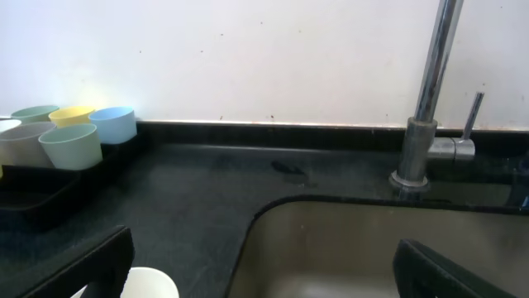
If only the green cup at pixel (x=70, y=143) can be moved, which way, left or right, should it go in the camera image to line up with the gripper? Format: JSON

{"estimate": "right"}

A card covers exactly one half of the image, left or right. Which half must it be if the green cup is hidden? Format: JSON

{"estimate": "left"}

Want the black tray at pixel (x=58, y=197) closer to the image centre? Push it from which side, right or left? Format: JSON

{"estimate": "left"}

